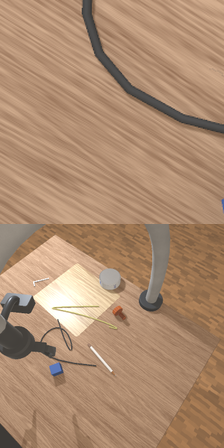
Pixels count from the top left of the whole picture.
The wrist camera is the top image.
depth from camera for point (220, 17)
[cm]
23.3
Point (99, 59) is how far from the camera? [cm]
23.9
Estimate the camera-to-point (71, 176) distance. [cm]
25.4
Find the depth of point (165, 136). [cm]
24.5
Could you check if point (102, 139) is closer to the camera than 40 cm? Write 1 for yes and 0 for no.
1
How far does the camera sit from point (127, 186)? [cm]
25.1
